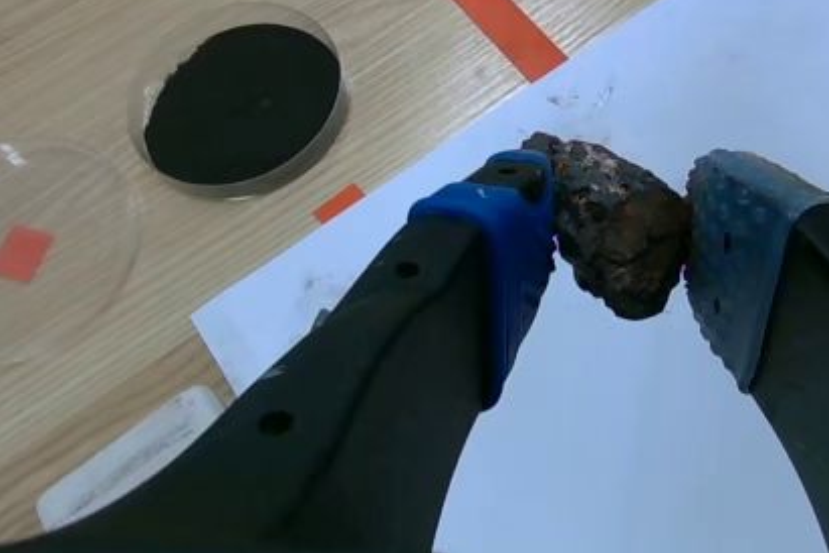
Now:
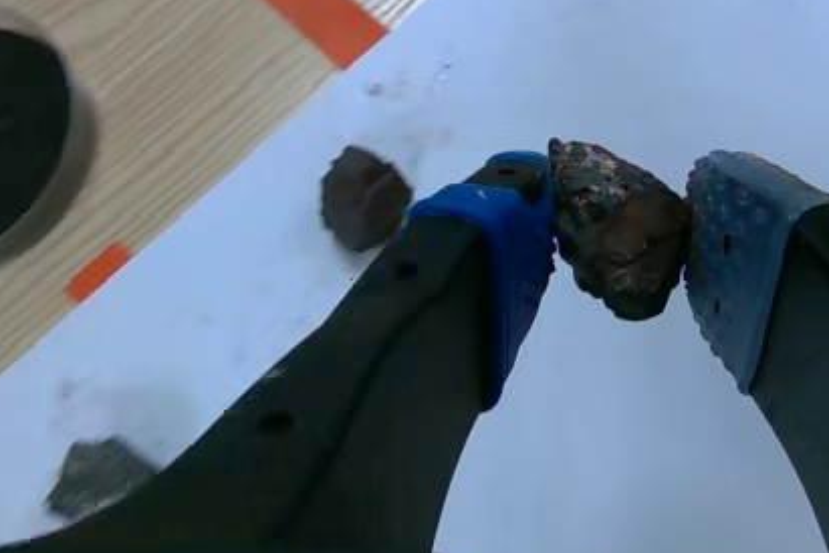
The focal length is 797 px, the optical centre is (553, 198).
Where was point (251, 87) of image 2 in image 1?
[462, 87]
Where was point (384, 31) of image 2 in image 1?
[564, 58]
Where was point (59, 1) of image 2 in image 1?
[333, 10]
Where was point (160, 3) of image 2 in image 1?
[402, 20]
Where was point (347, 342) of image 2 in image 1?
on the gripper
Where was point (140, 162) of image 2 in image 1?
[377, 130]
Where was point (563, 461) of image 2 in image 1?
[668, 385]
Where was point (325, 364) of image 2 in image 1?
on the gripper
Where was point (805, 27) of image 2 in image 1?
out of view
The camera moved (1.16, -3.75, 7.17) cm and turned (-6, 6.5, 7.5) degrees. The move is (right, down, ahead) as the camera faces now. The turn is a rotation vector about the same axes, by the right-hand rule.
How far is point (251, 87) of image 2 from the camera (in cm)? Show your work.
Match in image 1: (462, 87)
Lens distortion: small
With the camera's turn undone = (462, 87) rotated by (6, -6.5, -7.5) degrees = (346, 17)
Shift in x = 346 - 251 = 95 px
Pixels from centre = 346 - 553 = -207 px
Depth = (focal length * move right - pixels from centre * move ahead) / shift = (797 * 1.16 - (-207) * 7.17) / 95 = (924.52 - (-1484.19)) / 95 = 2408.71 / 95 = 25.4 cm
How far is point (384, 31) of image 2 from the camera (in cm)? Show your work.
Match in image 1: (564, 58)
Lens distortion: small
With the camera's turn undone = (564, 58) rotated by (6, -6.5, -7.5) degrees = (448, -25)
Shift in x = 448 - 384 = 64 px
Pixels from centre = 448 - 553 = -105 px
Depth = (focal length * move right - pixels from centre * move ahead) / shift = (797 * 1.16 - (-105) * 7.17) / 64 = (924.52 - (-752.85)) / 64 = 1677.37 / 64 = 26.2 cm
